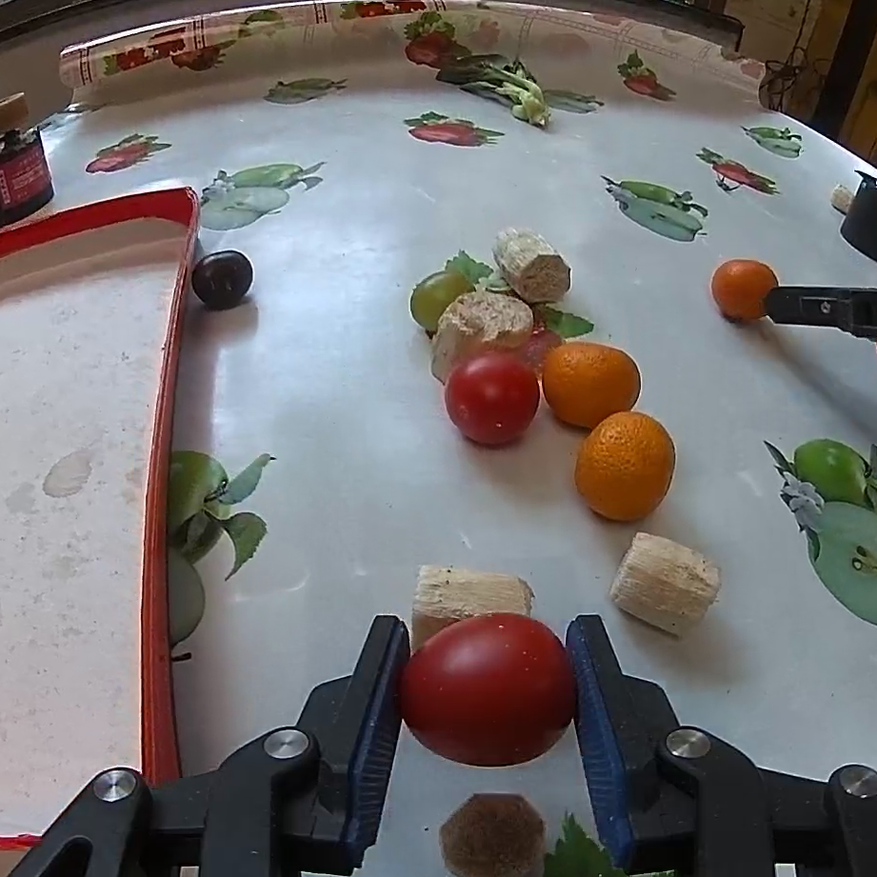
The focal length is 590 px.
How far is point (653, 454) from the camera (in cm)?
17.6
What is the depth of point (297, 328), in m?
0.235
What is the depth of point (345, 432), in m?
0.202
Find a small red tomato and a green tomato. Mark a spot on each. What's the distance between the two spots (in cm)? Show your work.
Small red tomato: pixel (490, 390), depth ≈ 19.1 cm
Green tomato: pixel (443, 288), depth ≈ 23.0 cm
Gap in the image plane ≈ 5.3 cm
Depth gap = 23.0 − 19.1 = 3.9 cm
Distance = √(gap in the image plane² + depth gap²) = √(5.3² + 3.9²) = 6.6 cm
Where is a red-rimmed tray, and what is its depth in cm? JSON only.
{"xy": [19, 365], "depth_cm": 20.1}
